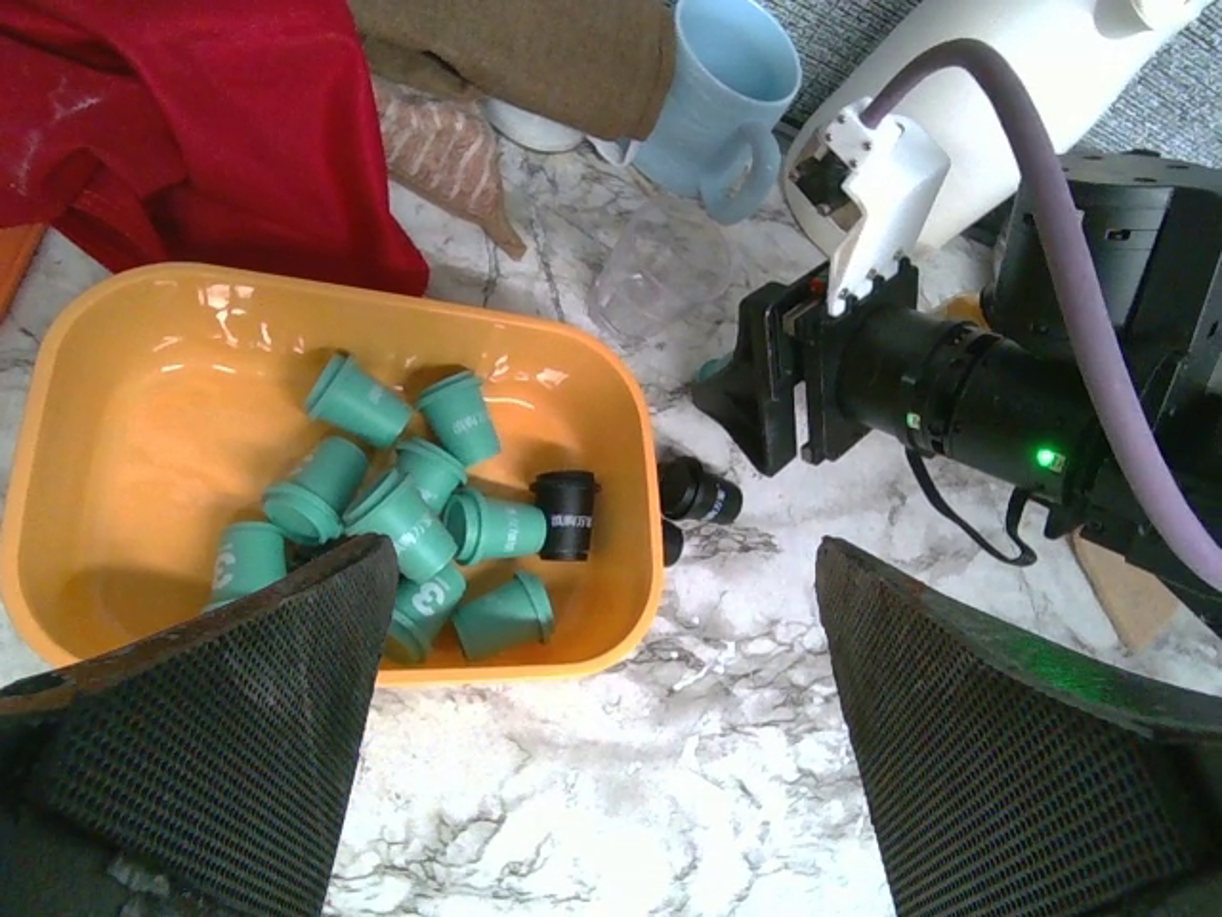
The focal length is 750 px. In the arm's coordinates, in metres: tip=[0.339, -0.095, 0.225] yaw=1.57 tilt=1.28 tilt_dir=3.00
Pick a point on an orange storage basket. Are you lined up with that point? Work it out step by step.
Orange storage basket: at (640, 501)
Spot straight below the gripper: (401, 657)
Error right in the picture ≈ 0.099 m
Error up in the picture ≈ 0.073 m
Picture right, in the arm's axes = (cos(yaw), sin(yaw)) = (cos(1.57), sin(1.57)) = (0.001, 1.000)
Picture up, in the arm's axes = (-sin(yaw), cos(yaw)) = (-1.000, 0.001)
Move = error right × picture right + error up × picture up = 0.099 × (0.001, 1.000) + 0.073 × (-1.000, 0.001) = (-0.073, 0.099) m
New position = tip + move = (0.339, -0.095) + (-0.073, 0.099) = (0.266, 0.004) m
Distance to move = √((-0.073)² + 0.099²) = 0.123 m
Lined up (within 0.02 m)? 0.123 ≥ 0.02, so no
